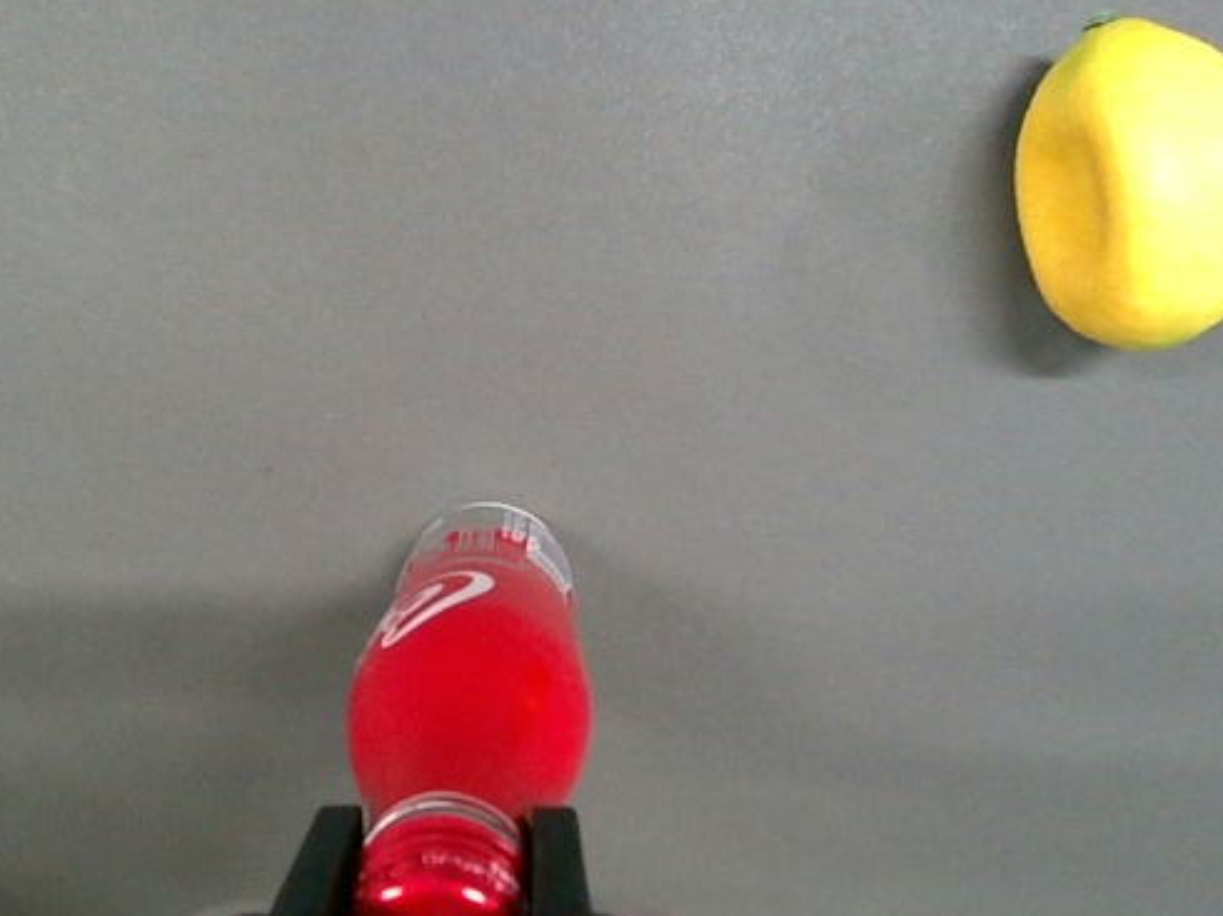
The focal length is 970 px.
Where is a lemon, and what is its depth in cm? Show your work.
Pixel: (1141, 180)
Edge pixels: (1141, 18), (1141, 348)
Span in pixels = 348 - 18 = 330 px
True span: about 8.4 cm
Depth = focal length * true span / span in pixels = 970 * 8.4 / 330 = 24.7 cm
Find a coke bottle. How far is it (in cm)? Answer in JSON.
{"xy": [460, 697], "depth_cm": 17.4}
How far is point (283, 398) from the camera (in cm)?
29.5
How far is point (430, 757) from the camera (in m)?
0.164
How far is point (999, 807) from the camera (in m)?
0.325
